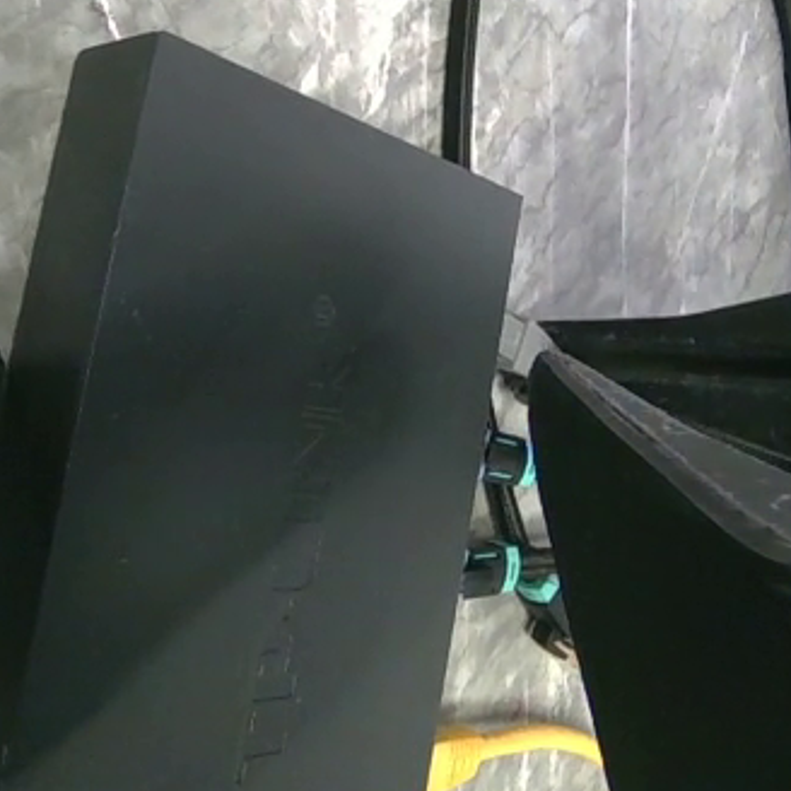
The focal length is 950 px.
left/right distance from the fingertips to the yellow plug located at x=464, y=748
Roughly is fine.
Just about 5 cm to the right.

